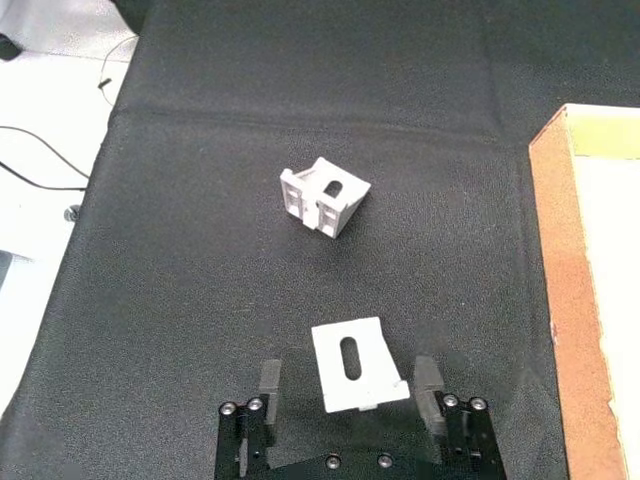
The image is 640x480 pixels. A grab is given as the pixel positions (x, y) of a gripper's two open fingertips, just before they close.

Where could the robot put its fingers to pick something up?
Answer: [[297, 247], [324, 186]]

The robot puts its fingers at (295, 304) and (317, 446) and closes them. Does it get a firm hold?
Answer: No

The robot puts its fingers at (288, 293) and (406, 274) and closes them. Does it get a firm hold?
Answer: No

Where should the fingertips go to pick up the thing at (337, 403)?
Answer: [[345, 319], [375, 445]]

